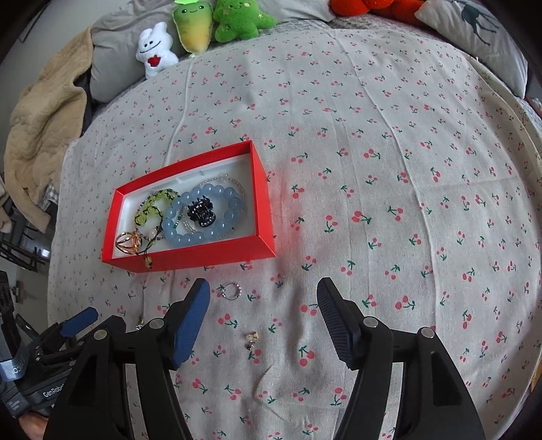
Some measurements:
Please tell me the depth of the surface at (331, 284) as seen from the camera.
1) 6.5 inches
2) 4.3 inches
2
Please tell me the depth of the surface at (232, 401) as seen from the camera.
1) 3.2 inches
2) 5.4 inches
2
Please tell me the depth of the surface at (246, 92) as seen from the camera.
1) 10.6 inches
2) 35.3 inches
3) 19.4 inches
1
